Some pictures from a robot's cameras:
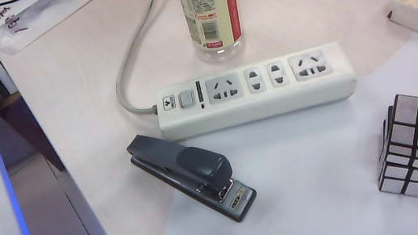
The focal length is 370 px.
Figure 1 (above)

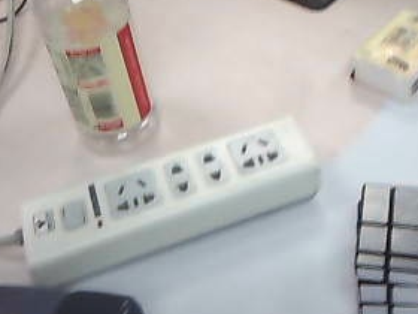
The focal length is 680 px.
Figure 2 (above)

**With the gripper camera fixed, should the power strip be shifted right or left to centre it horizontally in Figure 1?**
left

